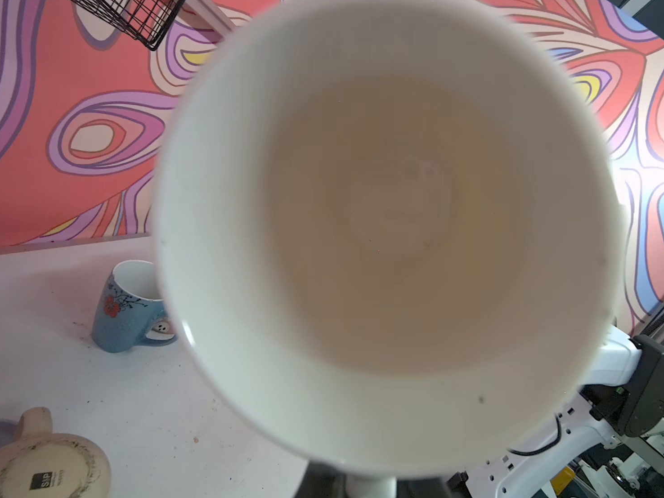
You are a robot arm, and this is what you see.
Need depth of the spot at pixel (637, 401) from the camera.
30.8cm
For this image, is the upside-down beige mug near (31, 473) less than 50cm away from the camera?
yes
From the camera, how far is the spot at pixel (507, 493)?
36.9cm
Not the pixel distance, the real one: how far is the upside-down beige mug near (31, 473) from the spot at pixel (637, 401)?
56.6cm
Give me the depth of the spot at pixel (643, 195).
55.1cm
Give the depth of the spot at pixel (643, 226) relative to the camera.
55.9cm
